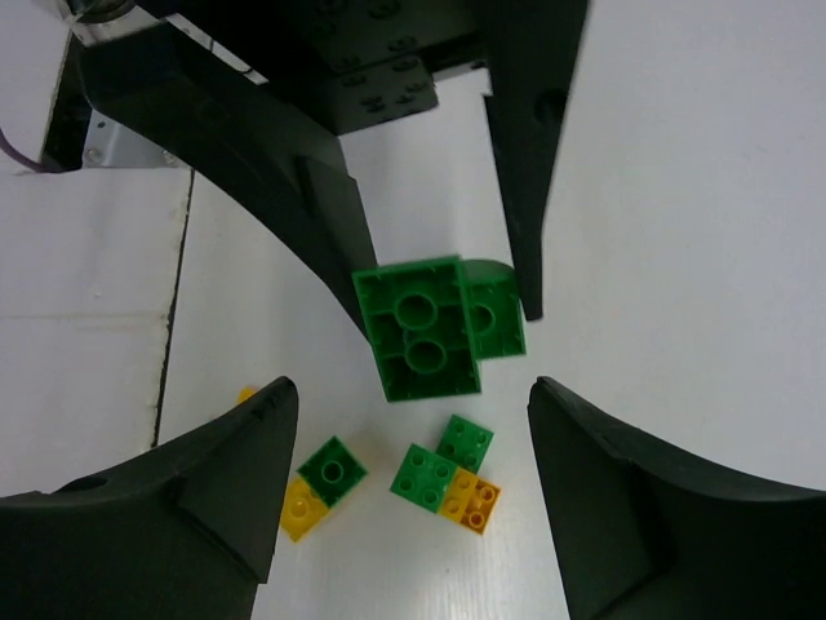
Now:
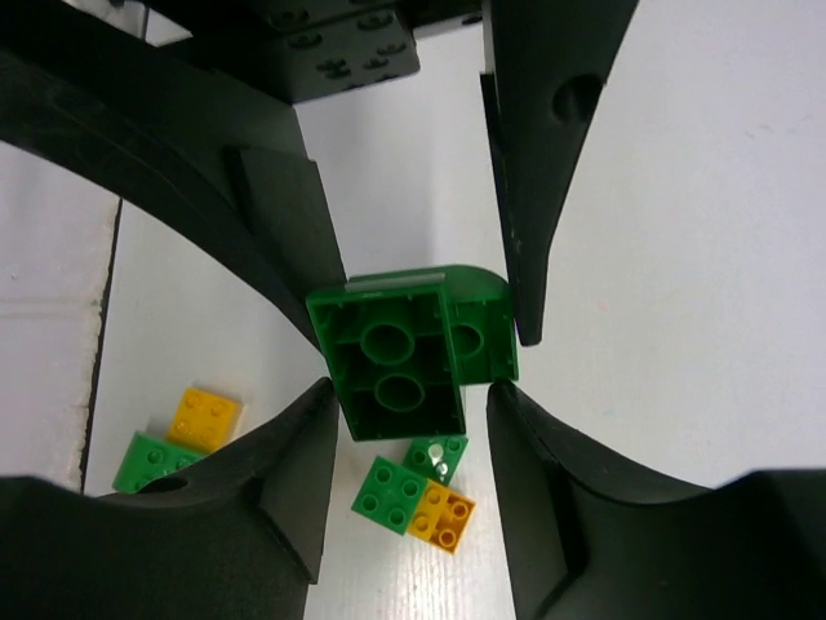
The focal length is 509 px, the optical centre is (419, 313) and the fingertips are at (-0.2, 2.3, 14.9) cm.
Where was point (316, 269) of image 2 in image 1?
[357, 258]
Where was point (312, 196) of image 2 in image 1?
[354, 204]
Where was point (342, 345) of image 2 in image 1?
[379, 315]
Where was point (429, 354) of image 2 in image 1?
[449, 319]
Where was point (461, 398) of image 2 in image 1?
[477, 368]
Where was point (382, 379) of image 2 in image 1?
[411, 343]
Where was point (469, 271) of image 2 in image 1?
[482, 263]
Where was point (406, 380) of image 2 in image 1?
[431, 344]
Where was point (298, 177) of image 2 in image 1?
[343, 187]
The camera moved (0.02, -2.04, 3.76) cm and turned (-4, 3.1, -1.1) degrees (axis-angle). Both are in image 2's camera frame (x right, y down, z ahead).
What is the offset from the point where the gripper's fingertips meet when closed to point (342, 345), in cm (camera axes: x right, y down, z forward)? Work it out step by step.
In image 1: (379, 315)
Lens distortion: small
With the camera's turn undone = (379, 315) rotated by (4, -3.1, 1.1) degrees = (351, 278)
Shift in y = 278 - 345 = -67 px
Pixels from centre = 278 - 313 = -35 px
Depth = (focal length * move down - pixels from centre * move ahead) / shift = (509 * (-2.04) - (-35) * 3.76) / (-67) = (-1038.36 - (-131.6)) / (-67) = -906.76 / (-67) = 13.5 cm
Right of the camera = (x - centre x) * depth / focal length = (342 - 419) * 13.5 / 509 = -2.0 cm
Down from the camera = (y - centre y) * depth / focal length = (345 - 313) * 13.5 / 509 = 0.8 cm
Offset = (right, down, depth) - fingertips = (-2.0, 0.8, 13.5) - (-0.2, 2.3, 14.9) = (-1.8, -1.5, -1.4) cm
Between the fingers? no
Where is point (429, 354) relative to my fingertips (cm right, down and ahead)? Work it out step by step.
In image 1: (449, 319)
Lens distortion: small
With the camera's turn undone = (449, 319) rotated by (4, -3.1, 1.1) degrees = (422, 284)
Shift in y = 284 - 354 = -70 px
Pixels from centre = 284 - 313 = -29 px
Depth = (focal length * move down - pixels from centre * move ahead) / shift = (509 * (-2.04) - (-29) * 3.76) / (-70) = (-1038.36 - (-109.04)) / (-70) = -929.32 / (-70) = 13.3 cm
Right of the camera = (x - centre x) * depth / focal length = (429 - 419) * 13.3 / 509 = 0.3 cm
Down from the camera = (y - centre y) * depth / focal length = (354 - 313) * 13.3 / 509 = 1.1 cm
Offset = (right, down, depth) - fingertips = (0.3, 1.1, 13.3) - (-0.2, 2.3, 14.9) = (0.5, -1.2, -1.6) cm
Between the fingers? no
